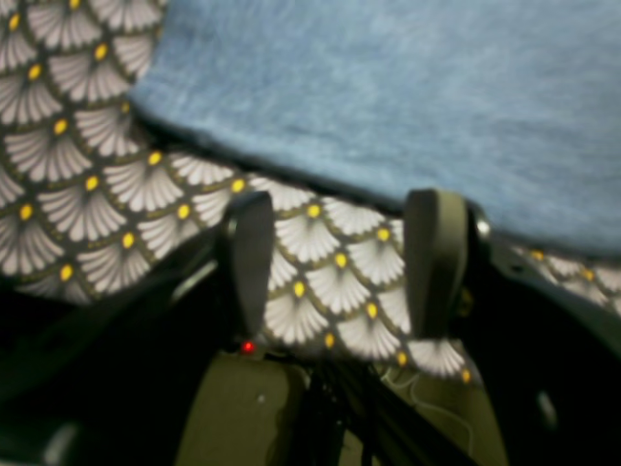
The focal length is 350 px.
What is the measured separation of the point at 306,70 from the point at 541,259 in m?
0.172

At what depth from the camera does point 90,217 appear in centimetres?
16.0

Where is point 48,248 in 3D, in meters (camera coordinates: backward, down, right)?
(-0.155, 0.007, -0.108)

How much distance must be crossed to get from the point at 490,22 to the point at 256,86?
153 millimetres

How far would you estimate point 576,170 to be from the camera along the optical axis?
20.4 cm

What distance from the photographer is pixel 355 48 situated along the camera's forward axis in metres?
0.192

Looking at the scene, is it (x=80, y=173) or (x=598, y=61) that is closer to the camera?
(x=80, y=173)

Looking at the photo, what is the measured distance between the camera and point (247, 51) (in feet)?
0.597

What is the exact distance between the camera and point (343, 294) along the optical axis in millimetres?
174

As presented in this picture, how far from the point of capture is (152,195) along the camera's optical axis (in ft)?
0.547

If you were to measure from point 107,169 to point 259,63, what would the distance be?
8.8 cm

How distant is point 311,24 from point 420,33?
0.212 ft

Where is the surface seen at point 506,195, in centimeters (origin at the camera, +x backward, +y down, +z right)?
(-19.3, -2.2, 11.4)

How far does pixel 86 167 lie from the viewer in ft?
0.536

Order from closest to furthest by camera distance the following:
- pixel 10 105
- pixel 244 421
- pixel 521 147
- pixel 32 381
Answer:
1. pixel 32 381
2. pixel 10 105
3. pixel 521 147
4. pixel 244 421

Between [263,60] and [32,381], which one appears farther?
[263,60]

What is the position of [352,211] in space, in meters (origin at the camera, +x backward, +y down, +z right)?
(-0.182, -0.011, 0.022)

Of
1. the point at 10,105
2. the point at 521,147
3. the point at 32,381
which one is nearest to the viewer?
the point at 32,381

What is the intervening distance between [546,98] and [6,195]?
28.8 centimetres

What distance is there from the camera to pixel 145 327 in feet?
0.218

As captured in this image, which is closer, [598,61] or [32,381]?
[32,381]

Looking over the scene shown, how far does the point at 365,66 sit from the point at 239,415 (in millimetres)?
892

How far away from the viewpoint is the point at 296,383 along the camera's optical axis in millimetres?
903
